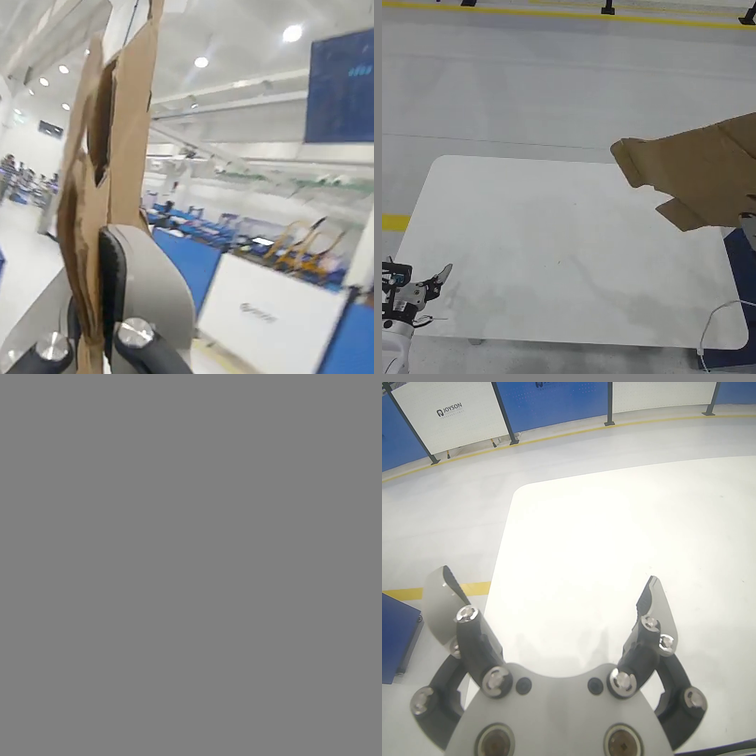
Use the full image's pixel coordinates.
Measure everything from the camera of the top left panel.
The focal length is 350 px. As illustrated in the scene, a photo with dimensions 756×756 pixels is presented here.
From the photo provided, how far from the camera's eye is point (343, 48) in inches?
154.22

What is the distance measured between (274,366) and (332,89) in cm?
265.8

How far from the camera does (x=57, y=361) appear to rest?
0.072 m

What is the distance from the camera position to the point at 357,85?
3833 mm

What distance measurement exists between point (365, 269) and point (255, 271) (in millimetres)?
923

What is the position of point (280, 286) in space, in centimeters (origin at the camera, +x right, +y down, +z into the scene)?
(88.1, 94.3, 356.6)

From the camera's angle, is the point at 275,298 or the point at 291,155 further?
the point at 291,155

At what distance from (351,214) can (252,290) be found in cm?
157.9

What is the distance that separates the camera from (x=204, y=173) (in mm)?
6422

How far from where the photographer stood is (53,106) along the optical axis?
680.1 centimetres

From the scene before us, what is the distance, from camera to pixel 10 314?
2.872 m

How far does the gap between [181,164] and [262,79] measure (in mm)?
1818

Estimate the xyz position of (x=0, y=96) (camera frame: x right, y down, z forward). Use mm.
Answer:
(-3433, -1816, 6418)

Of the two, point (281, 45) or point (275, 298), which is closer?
point (275, 298)

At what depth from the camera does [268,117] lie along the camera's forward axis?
5971 millimetres

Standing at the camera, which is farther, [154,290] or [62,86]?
[62,86]

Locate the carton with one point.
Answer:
(105, 122)

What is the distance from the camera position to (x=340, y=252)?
4.385m
